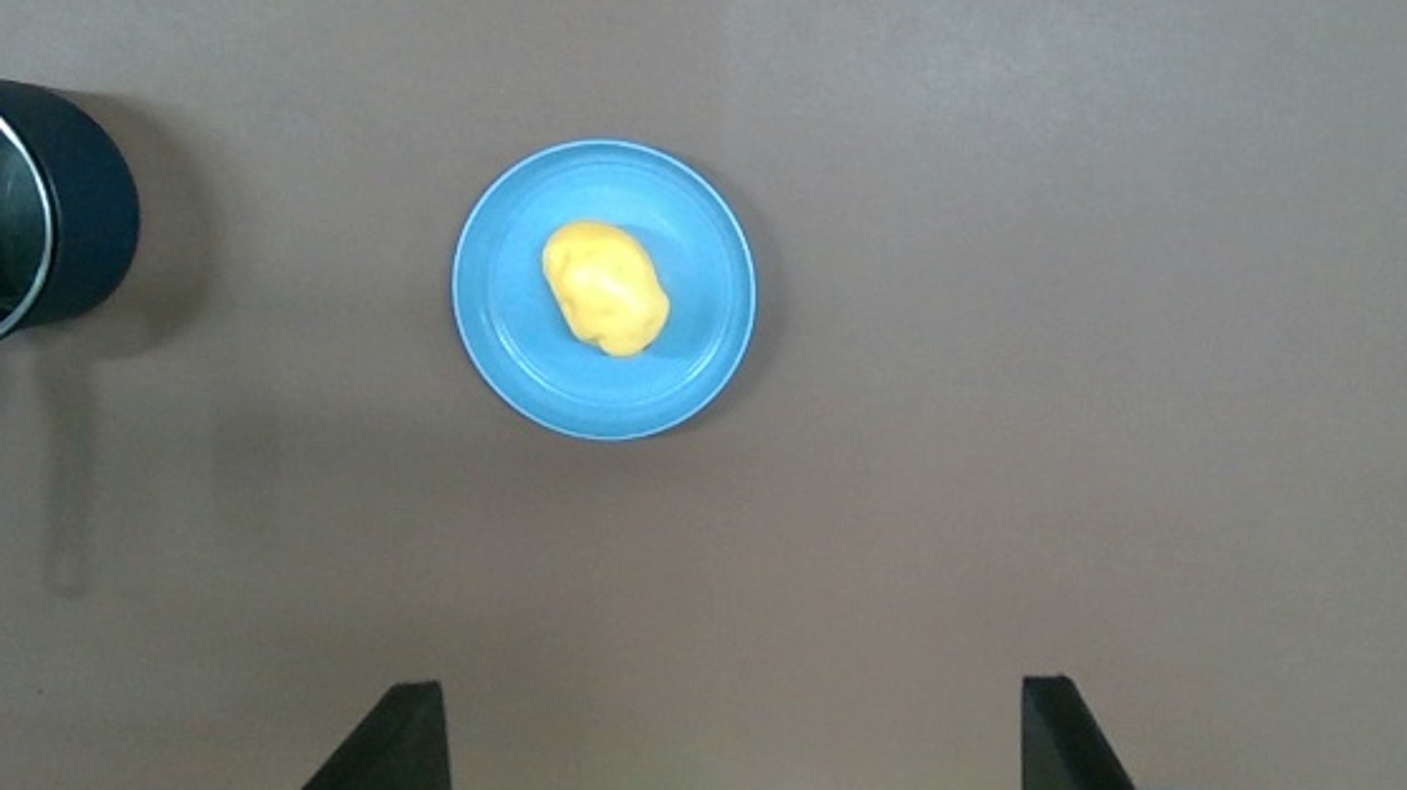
Operator: Width of the blue plate please. I need it in mm. Format: JSON
Robot: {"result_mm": 199}
Operator: How far does the camera sit from the blue plate? I need it in mm. Format: JSON
Robot: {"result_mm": 663}
